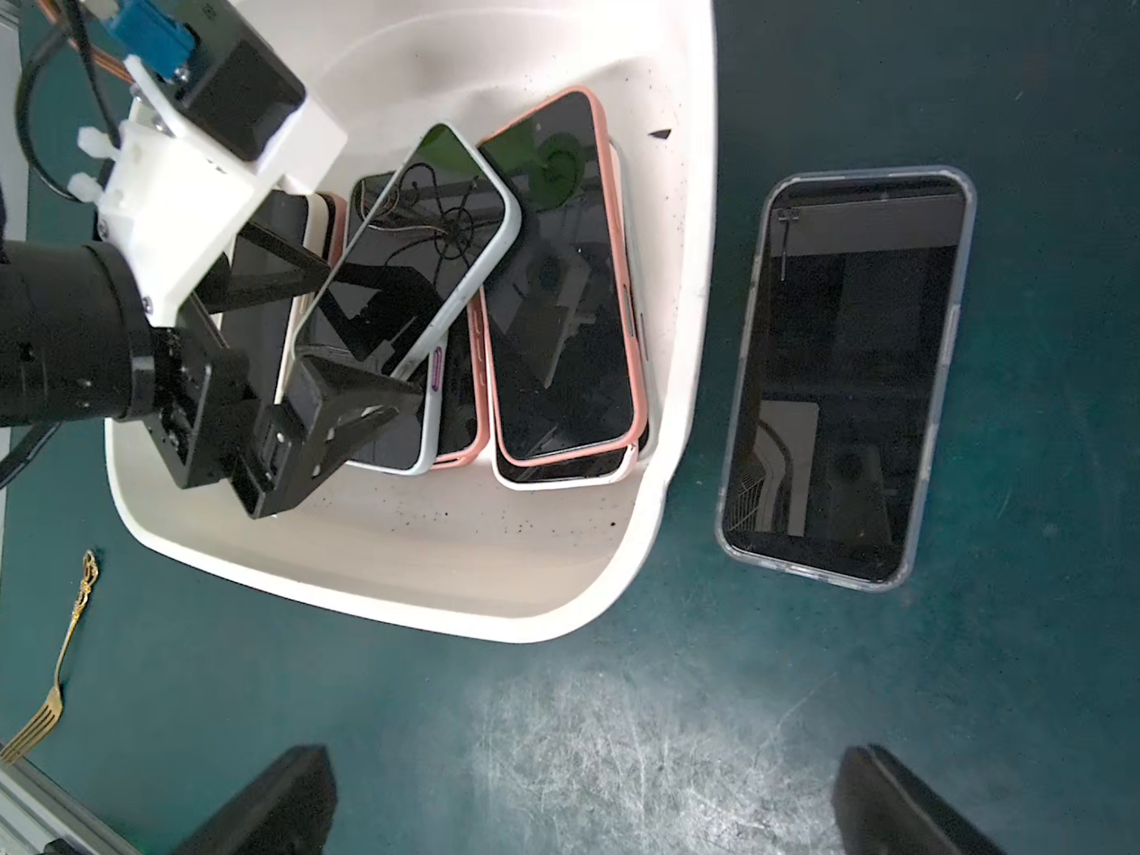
For this image, determine the depth of the pink phone at (x=563, y=352).
=> 9.7 inches
Roughly how long would you say the pink phone at (x=563, y=352) is?
=> 6.0 inches
